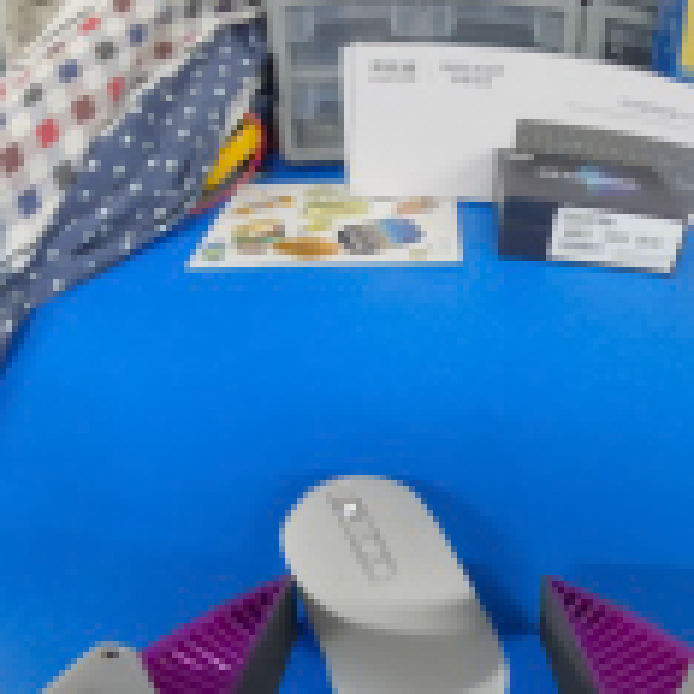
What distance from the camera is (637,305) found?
12.50 inches

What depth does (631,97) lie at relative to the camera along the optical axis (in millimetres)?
340

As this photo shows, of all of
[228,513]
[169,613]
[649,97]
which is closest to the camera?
[169,613]

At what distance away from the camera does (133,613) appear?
19.1 cm

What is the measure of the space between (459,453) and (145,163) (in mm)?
335

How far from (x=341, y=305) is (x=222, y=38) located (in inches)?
11.79

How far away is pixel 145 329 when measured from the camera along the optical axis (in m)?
0.34

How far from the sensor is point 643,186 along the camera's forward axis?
0.35 meters

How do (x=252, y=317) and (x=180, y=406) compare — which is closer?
(x=180, y=406)

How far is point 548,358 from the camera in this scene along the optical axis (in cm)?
28.5

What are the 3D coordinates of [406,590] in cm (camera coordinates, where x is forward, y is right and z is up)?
(16.2, 1.9, -8.2)

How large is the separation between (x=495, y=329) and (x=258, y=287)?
0.16 m

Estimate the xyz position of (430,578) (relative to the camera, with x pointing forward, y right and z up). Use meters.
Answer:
(0.165, 0.027, -0.080)

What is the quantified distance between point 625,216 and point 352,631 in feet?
1.04

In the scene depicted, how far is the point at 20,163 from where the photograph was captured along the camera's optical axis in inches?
12.60

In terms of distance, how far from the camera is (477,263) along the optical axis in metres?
0.36

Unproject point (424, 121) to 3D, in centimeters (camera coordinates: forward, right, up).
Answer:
(39.5, 5.8, 18.6)

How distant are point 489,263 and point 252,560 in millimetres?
259

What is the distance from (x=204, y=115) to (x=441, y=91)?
19.7 centimetres

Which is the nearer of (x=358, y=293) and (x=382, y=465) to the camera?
(x=382, y=465)

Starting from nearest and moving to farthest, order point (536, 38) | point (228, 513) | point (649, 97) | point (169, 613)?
point (169, 613) < point (228, 513) < point (649, 97) < point (536, 38)

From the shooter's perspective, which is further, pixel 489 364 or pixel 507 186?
pixel 507 186

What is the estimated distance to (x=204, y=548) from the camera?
21.5cm
